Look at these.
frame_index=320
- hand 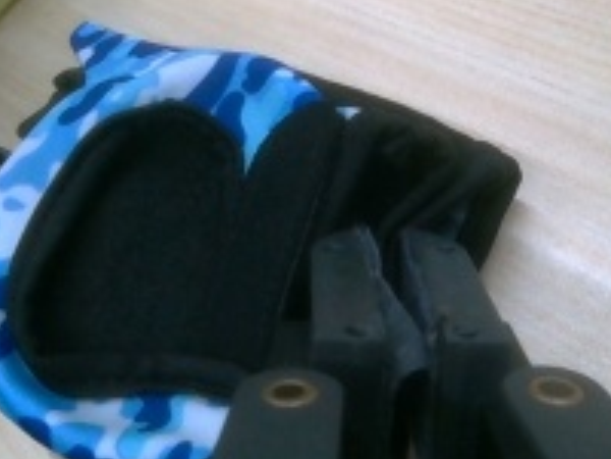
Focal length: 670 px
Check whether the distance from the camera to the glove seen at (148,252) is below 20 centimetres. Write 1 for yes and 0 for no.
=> 1
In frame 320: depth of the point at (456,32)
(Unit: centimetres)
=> about 14.7 centimetres
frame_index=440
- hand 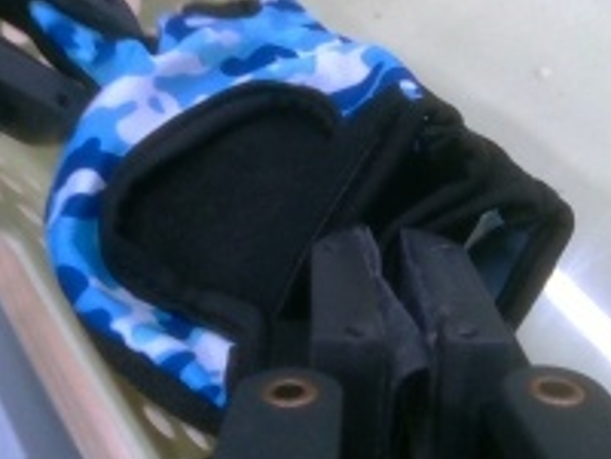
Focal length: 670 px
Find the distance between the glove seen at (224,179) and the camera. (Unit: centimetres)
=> about 11.6 centimetres
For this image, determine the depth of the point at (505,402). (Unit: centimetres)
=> about 6.9 centimetres
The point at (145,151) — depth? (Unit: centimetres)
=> about 11.0 centimetres
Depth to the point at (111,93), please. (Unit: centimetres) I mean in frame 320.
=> about 11.9 centimetres
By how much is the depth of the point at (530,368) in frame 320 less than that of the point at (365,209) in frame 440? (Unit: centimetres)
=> 4.0 centimetres
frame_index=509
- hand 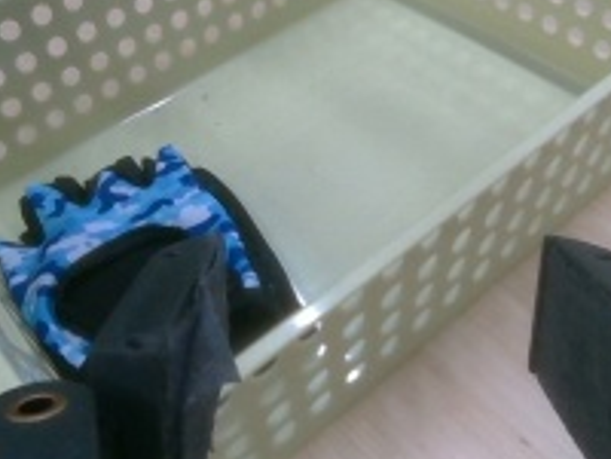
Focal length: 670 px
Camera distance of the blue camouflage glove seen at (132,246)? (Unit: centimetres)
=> about 25.4 centimetres
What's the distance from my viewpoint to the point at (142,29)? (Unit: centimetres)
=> about 31.9 centimetres
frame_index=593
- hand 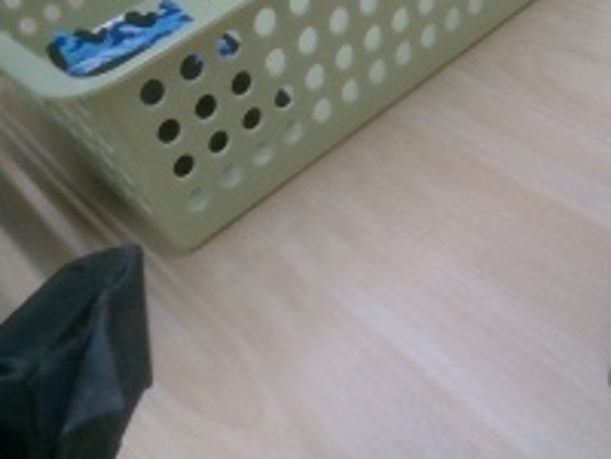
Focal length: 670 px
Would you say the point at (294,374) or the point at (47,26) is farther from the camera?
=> the point at (47,26)
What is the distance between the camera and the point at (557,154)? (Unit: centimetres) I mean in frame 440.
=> about 18.2 centimetres
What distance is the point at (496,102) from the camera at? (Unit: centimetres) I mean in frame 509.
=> about 32.0 centimetres
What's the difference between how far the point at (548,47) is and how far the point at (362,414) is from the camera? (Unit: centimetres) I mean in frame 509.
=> about 9.8 centimetres
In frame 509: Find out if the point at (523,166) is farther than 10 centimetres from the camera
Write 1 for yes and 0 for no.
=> 1
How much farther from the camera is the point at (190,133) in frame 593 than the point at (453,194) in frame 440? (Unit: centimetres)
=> 10.5 centimetres
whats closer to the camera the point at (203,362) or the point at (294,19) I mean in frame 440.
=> the point at (203,362)
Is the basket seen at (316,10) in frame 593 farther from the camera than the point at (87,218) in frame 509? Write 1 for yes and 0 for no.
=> 0
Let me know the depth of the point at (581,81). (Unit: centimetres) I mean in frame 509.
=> about 32.2 centimetres
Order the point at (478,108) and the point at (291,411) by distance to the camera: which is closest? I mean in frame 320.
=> the point at (291,411)
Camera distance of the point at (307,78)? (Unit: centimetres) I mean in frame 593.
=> about 24.4 centimetres
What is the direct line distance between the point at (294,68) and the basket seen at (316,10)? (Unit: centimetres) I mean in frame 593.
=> about 2.1 centimetres
